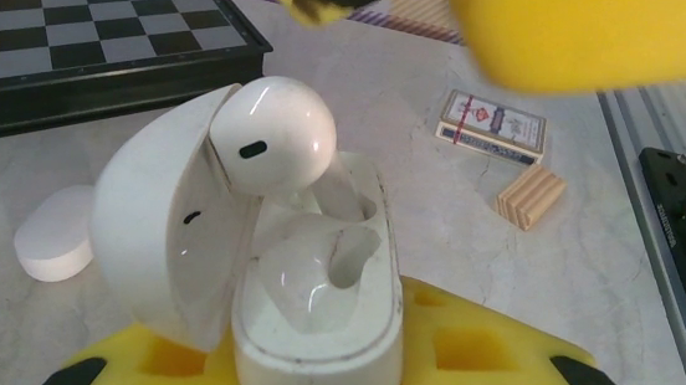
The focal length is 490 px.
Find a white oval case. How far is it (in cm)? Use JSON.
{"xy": [56, 245], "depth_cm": 26.5}
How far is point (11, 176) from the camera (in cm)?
33.6
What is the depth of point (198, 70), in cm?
41.9
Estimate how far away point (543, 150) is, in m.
0.399
